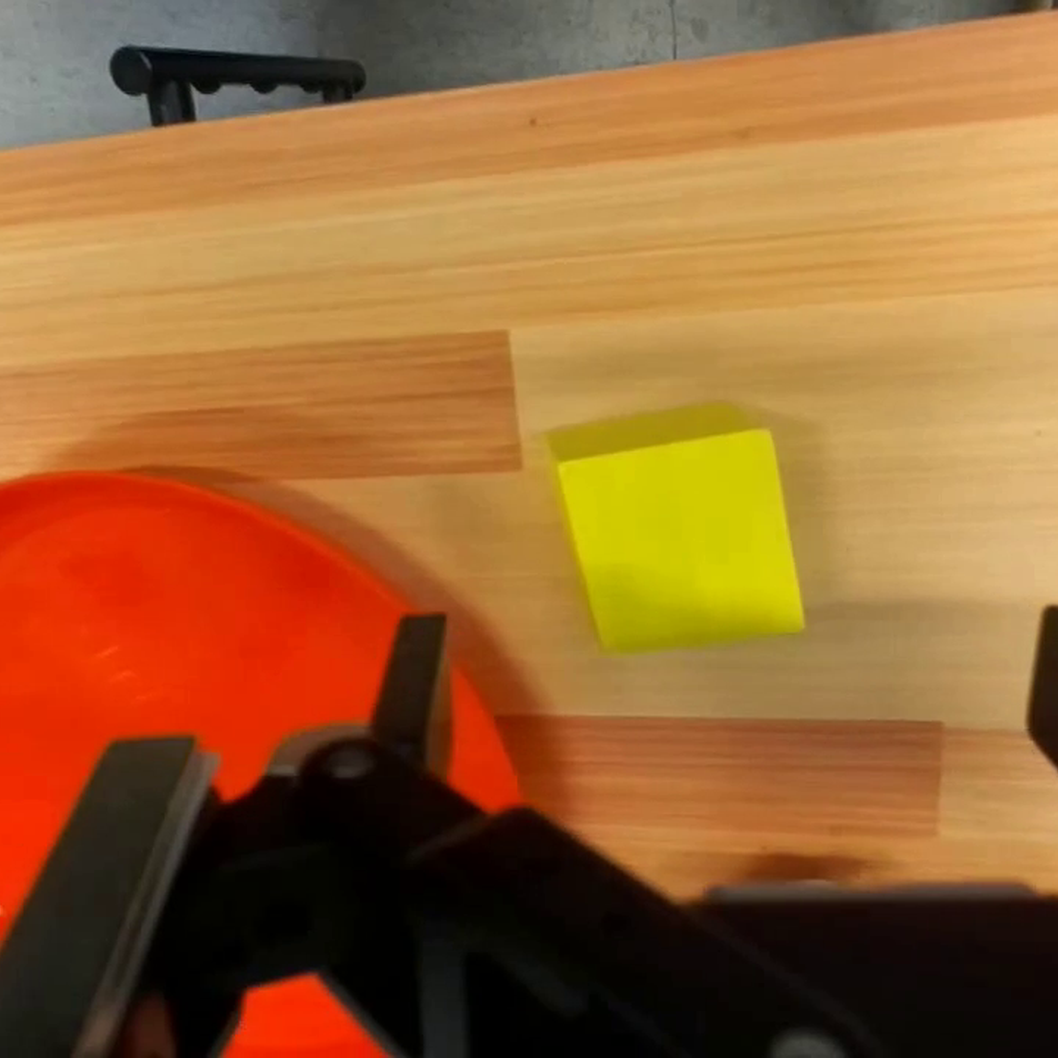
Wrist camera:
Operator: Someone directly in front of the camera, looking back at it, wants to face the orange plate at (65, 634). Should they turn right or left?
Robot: Right
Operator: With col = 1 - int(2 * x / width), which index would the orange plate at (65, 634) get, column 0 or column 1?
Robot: Column 1
